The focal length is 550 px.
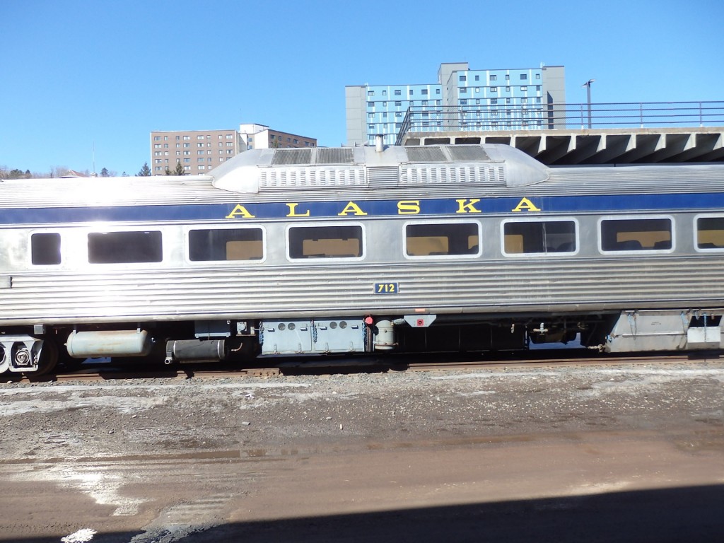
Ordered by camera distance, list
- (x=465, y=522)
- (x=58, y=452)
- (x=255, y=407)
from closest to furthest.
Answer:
1. (x=465, y=522)
2. (x=58, y=452)
3. (x=255, y=407)

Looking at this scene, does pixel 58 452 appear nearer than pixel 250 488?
No

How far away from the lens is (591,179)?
9125 mm

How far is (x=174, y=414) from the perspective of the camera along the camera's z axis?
7074mm

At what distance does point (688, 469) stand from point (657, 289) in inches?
184

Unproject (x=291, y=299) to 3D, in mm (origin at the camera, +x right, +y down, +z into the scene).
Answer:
(-1116, 443, 8773)

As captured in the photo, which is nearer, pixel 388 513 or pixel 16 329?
pixel 388 513

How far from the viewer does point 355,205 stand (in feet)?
28.9

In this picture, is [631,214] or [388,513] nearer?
[388,513]

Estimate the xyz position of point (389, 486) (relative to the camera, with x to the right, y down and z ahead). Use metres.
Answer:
(0.25, 1.91, 4.91)

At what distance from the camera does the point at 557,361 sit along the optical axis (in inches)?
375

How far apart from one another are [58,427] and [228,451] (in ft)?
7.91

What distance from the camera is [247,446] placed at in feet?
19.7

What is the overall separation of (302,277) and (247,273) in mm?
863

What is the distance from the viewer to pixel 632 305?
905cm

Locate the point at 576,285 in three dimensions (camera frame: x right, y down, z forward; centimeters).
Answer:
(350, 24, 901)

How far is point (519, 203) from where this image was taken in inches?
352

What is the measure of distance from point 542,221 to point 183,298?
588 cm

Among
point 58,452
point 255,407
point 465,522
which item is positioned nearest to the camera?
point 465,522

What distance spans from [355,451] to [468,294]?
153 inches

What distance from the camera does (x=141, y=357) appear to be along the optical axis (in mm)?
9781

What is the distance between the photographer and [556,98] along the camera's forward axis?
68.2m

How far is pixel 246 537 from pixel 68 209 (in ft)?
22.0
